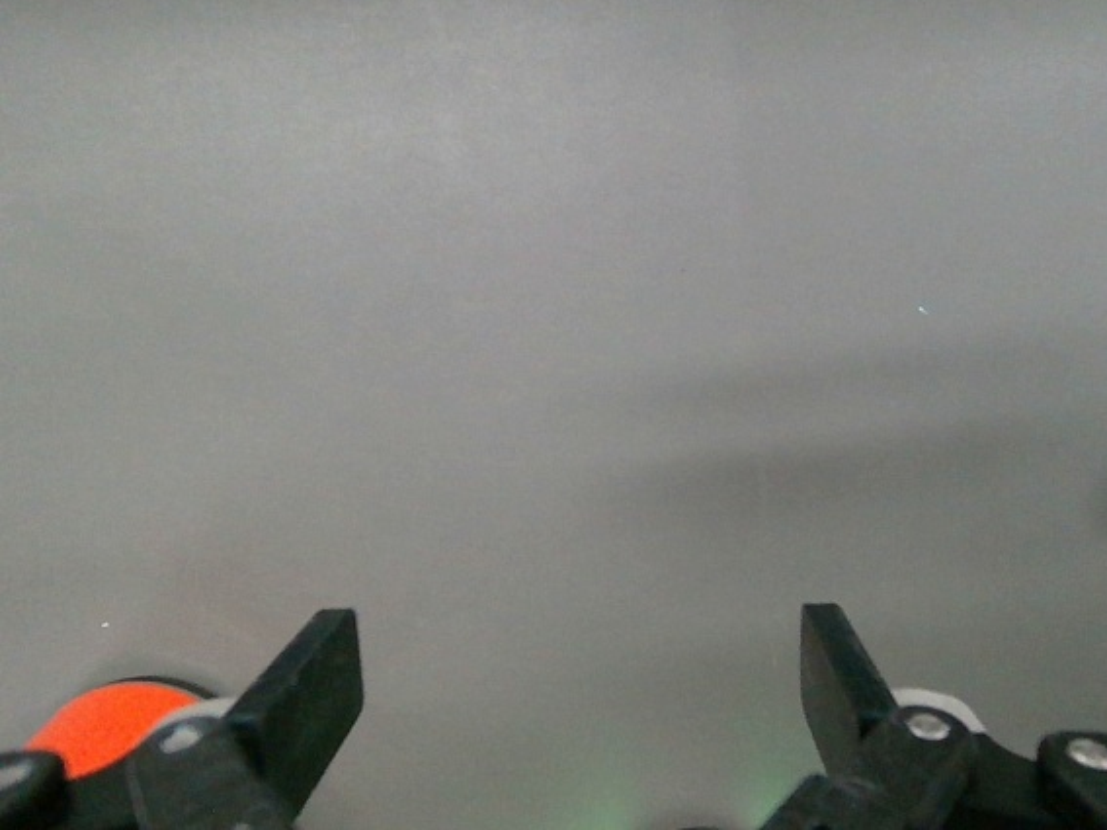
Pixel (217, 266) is 0.0 cm above the work surface.
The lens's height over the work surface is 58.5 cm.
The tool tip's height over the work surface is 43.7 cm.
